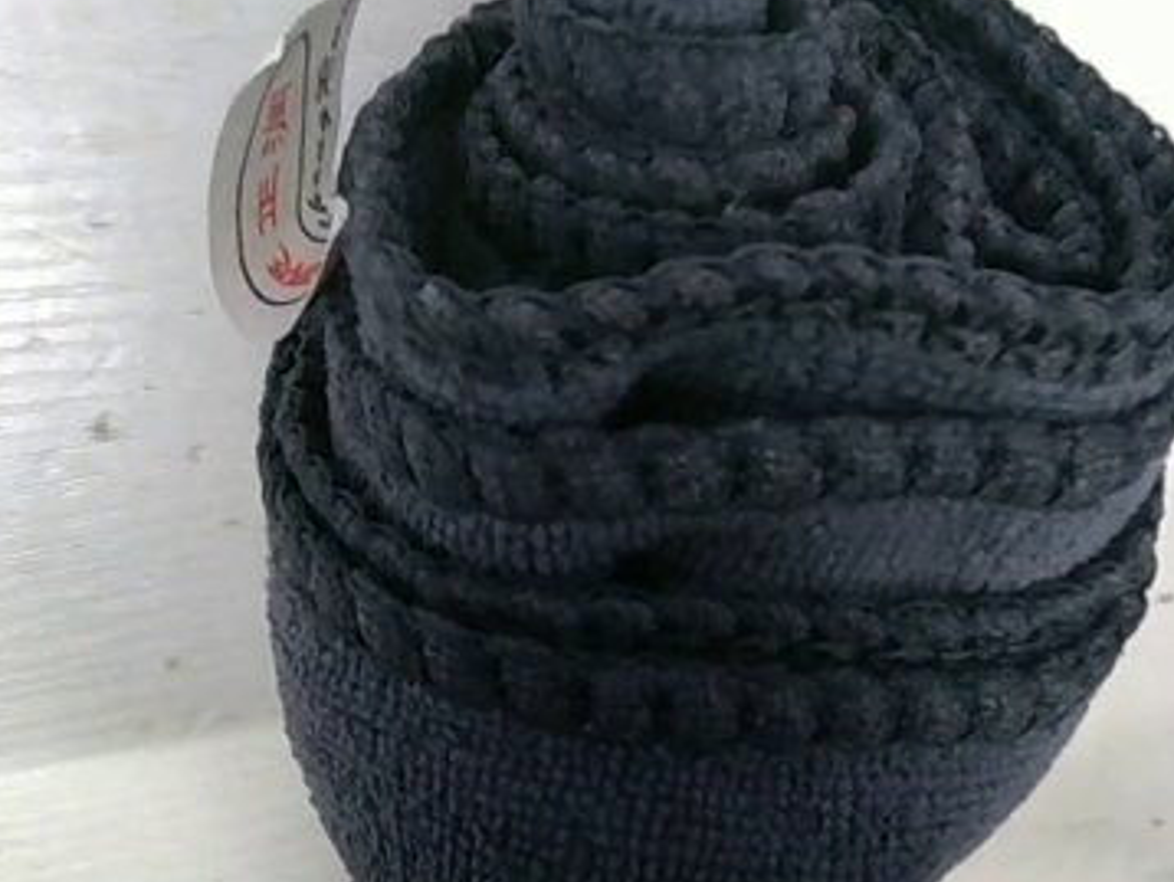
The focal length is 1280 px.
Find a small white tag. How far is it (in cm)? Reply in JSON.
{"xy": [280, 214], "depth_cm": 11.6}
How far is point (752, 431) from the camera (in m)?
0.069
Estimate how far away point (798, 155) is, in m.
0.075
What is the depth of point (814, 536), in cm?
7.2
